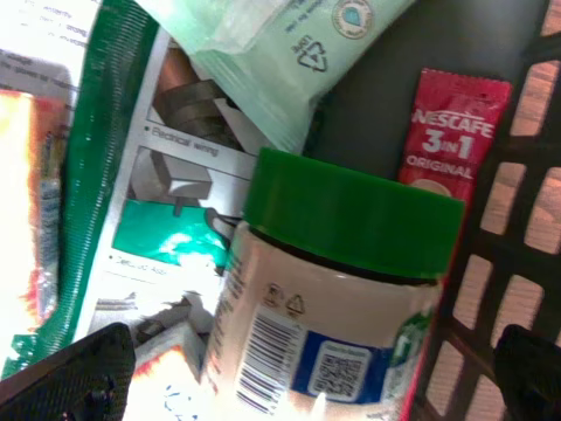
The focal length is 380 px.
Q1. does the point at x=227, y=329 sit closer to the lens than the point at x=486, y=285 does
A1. Yes.

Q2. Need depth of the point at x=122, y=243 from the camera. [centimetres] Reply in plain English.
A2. Depth: 14.4 cm.

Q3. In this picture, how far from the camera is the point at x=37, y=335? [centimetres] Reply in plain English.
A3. It's 14.9 cm away.

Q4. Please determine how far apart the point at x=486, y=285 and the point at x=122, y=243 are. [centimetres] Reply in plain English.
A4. They're about 13.4 cm apart.

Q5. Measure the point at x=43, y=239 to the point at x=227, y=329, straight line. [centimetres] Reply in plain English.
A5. Roughly 6.9 cm.

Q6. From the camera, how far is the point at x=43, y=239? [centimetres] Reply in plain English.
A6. The camera is 12.9 cm from the point at x=43, y=239.

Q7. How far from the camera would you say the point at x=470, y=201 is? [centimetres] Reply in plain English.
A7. 14.3 cm.

